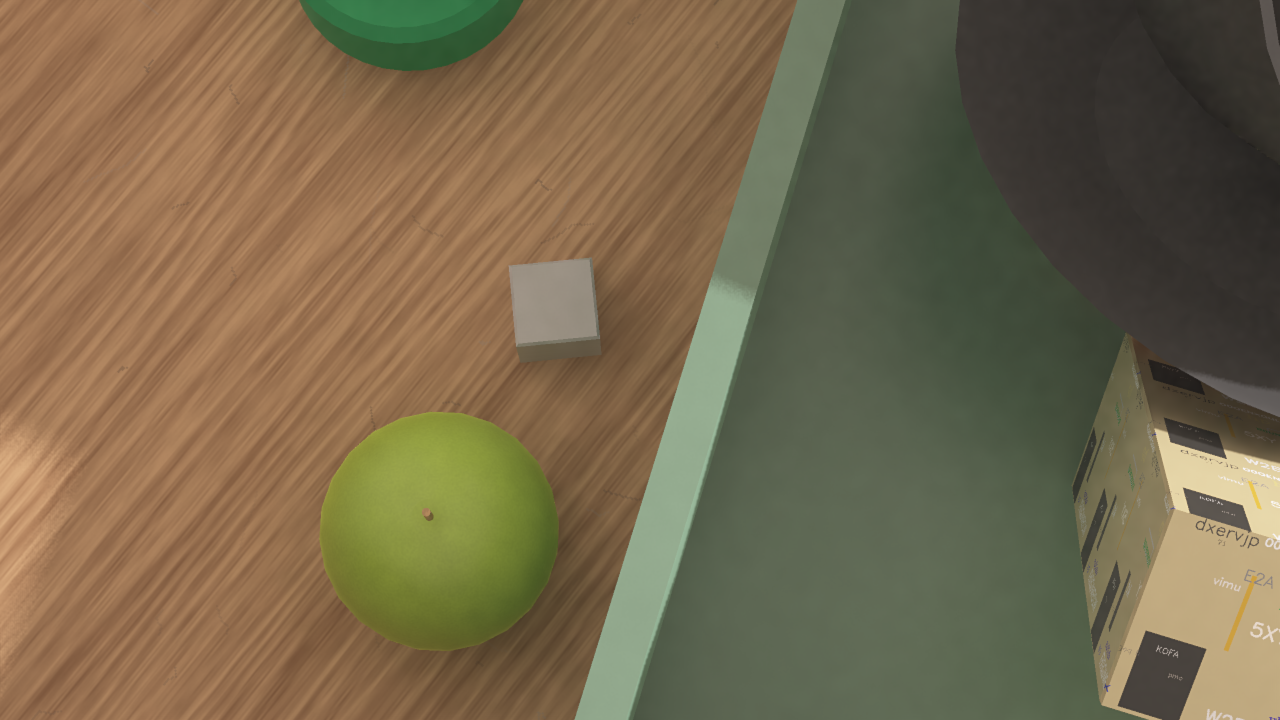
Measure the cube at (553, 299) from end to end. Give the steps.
True size ≈ 3.2 cm
Edge pixels: (550, 262), (559, 358)
Size in the image = √((559 - 550)² + (358 - 262)²) = 96 px
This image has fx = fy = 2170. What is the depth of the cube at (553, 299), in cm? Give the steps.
Depth = focal length × true size / size in the image = 2170 × 3.2 / 96 = 72.3 cm
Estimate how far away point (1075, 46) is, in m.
0.66
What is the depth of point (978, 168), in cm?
72.5
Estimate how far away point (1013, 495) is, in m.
0.70
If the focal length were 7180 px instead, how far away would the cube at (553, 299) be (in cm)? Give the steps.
Depth = focal length × true size / size in the image = 7180 × 3.2 / 96 = 239.3 cm
